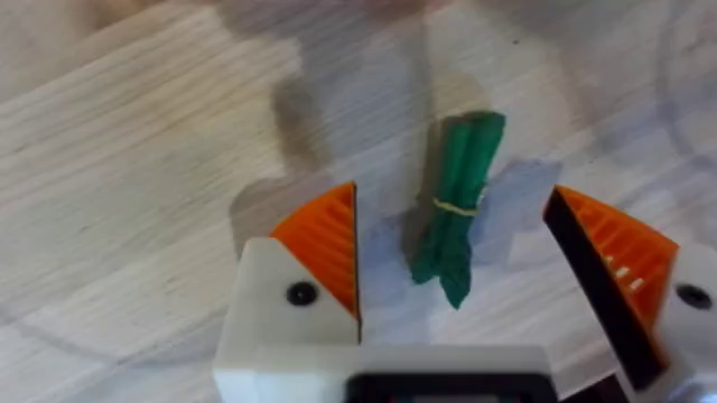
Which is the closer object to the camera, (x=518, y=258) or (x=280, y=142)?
(x=280, y=142)

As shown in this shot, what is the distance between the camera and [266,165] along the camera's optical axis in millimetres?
196

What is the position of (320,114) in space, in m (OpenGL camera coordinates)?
(-0.016, 0.044, -0.195)

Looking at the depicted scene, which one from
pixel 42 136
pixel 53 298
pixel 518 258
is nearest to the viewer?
pixel 42 136

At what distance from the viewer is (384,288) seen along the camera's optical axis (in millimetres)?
232

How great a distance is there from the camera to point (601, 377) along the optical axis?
0.976 ft

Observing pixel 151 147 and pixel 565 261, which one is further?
pixel 565 261

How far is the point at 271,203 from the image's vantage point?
0.20 metres

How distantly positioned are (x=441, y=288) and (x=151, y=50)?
0.18m

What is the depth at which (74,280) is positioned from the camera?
19.2 cm

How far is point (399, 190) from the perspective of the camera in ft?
0.71

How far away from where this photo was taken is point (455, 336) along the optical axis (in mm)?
255

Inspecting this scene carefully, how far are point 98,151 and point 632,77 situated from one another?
277 mm

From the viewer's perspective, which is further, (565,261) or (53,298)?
(565,261)

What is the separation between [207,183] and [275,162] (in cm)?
3.3

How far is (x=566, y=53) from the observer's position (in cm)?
21.6

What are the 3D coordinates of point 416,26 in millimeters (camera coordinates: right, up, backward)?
(29, 85, -194)

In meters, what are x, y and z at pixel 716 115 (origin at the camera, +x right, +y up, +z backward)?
(0.222, 0.055, -0.251)

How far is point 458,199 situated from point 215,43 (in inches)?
5.40

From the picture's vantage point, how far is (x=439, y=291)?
0.24 metres

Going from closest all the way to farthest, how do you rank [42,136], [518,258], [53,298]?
[42,136] < [53,298] < [518,258]

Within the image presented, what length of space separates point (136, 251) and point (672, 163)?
312 mm
